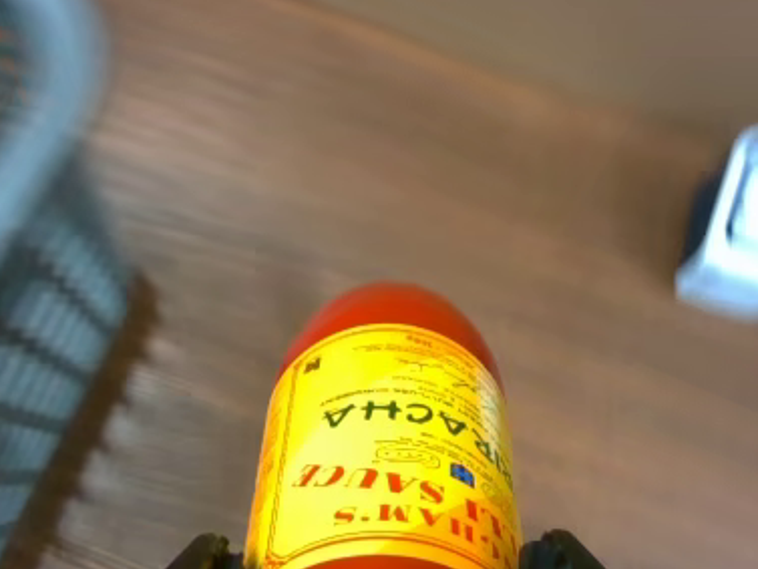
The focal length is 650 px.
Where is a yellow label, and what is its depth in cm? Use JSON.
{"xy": [387, 463], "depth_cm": 9.3}
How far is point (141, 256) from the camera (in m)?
0.537
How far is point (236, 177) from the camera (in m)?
0.566
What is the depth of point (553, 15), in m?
0.538
